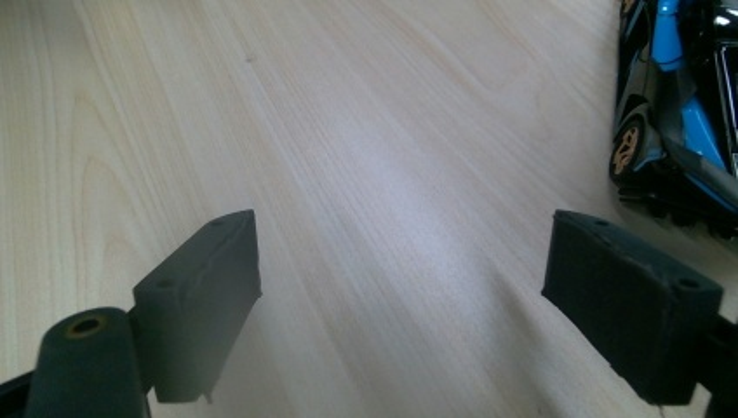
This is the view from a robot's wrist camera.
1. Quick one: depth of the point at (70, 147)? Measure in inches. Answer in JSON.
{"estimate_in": 6.4}
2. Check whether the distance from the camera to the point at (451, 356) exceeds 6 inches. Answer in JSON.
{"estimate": false}
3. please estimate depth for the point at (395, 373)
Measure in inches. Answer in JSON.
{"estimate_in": 4.5}
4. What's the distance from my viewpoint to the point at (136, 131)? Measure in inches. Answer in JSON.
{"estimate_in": 6.5}
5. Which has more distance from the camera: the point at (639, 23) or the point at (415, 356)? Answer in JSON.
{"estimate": "point at (639, 23)"}
